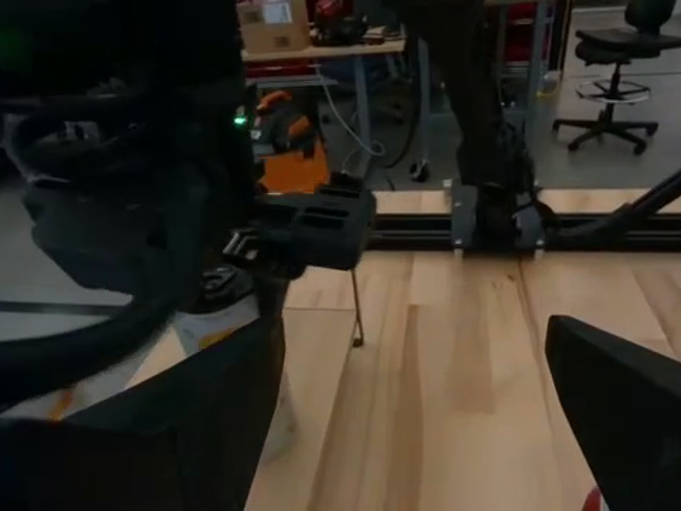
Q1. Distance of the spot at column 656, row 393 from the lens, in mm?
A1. 68 millimeters

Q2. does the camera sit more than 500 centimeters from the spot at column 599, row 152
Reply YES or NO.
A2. NO

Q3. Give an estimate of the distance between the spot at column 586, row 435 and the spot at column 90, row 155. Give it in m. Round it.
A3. 0.19 meters

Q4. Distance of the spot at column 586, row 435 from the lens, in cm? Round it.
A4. 9 centimeters

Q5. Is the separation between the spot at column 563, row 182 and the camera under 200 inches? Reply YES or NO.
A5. YES

